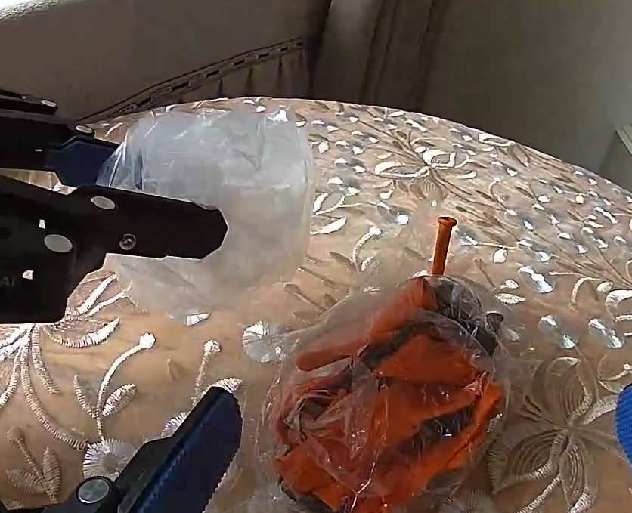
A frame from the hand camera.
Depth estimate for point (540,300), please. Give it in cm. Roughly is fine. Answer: 25 centimeters.
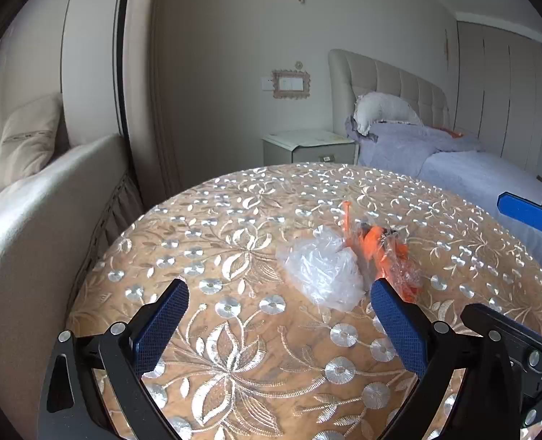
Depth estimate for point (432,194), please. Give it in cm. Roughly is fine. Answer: 40 centimeters.
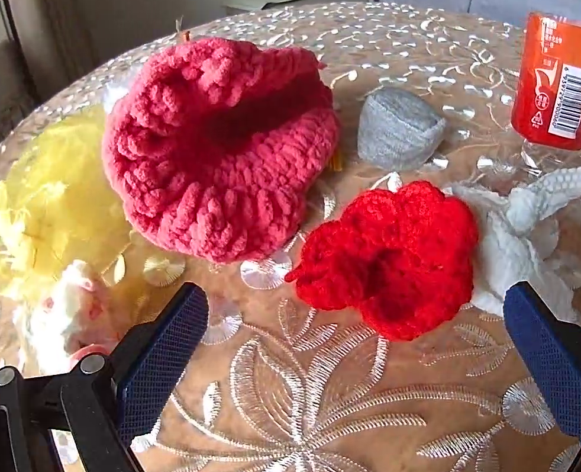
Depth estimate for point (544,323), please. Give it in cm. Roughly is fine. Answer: 8 centimeters.
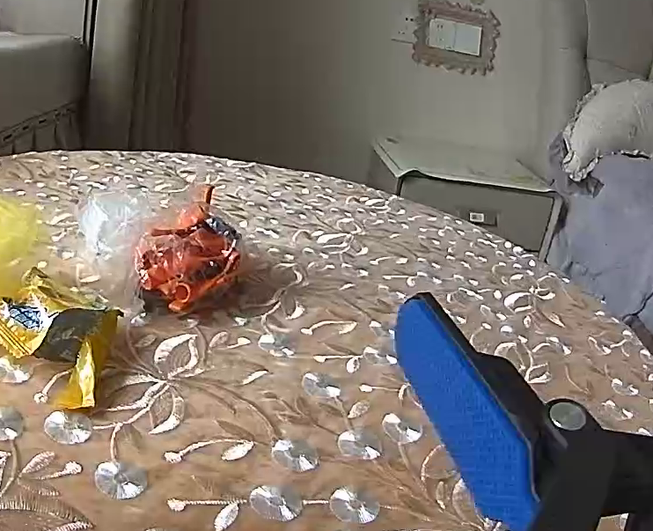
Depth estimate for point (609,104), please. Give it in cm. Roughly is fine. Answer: 132 centimeters.
